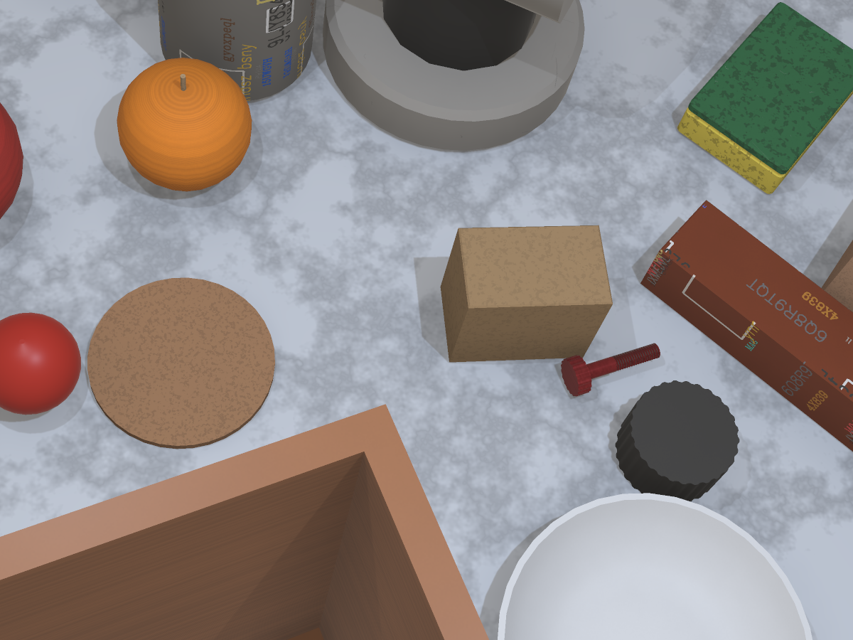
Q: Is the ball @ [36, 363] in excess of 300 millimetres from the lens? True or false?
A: True.
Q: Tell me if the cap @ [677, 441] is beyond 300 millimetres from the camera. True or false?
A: True.
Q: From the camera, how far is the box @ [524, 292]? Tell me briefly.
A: Close to 631 millimetres.
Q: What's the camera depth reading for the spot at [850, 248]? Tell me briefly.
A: Close to 712 millimetres.
